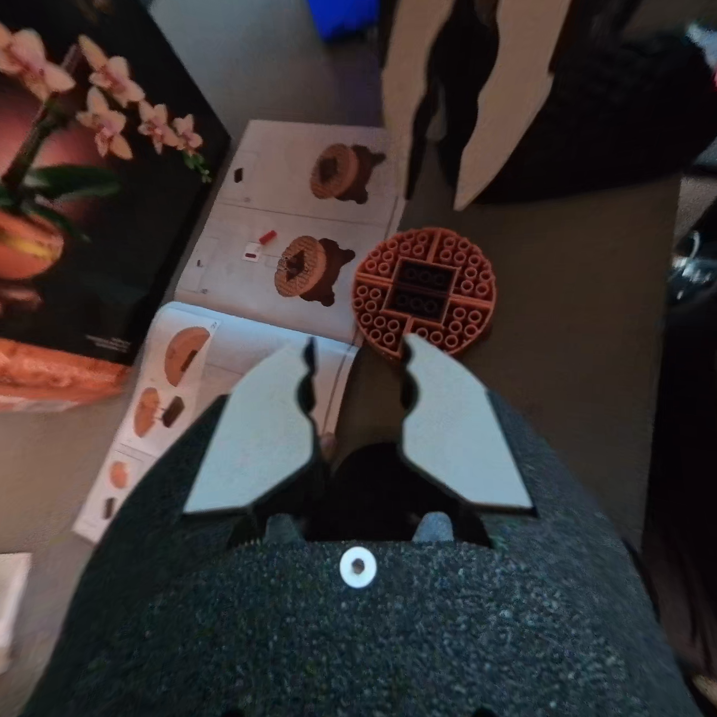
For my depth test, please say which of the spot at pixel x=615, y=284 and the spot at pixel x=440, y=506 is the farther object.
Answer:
The spot at pixel x=615, y=284
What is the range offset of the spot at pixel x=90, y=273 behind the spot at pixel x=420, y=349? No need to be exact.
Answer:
10 cm
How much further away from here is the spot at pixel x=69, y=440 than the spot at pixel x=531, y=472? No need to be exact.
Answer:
18 cm
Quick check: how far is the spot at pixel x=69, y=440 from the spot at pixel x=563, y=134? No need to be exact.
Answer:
45 cm
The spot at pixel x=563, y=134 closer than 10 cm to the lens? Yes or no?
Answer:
No
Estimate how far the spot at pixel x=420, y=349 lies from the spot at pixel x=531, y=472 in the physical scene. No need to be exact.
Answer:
6 cm
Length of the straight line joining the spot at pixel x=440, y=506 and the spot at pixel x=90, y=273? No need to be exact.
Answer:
27 cm
